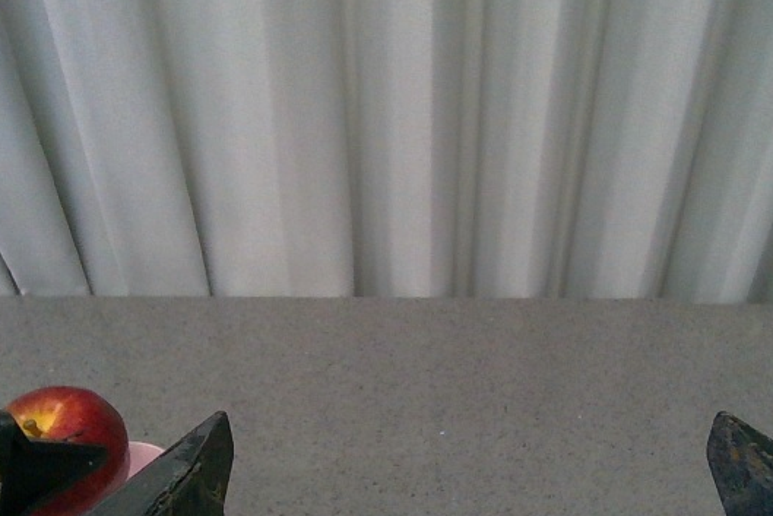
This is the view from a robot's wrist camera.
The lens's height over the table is thirty-six centimetres.
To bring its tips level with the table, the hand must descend twenty-nine centimetres.
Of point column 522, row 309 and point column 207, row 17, point column 522, row 309 is lower.
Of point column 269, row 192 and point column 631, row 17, point column 269, row 192 is lower.
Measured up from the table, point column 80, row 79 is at twenty-five centimetres.
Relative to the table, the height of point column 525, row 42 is twenty-eight centimetres.
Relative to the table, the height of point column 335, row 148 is eighteen centimetres.
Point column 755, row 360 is zero centimetres above the table.
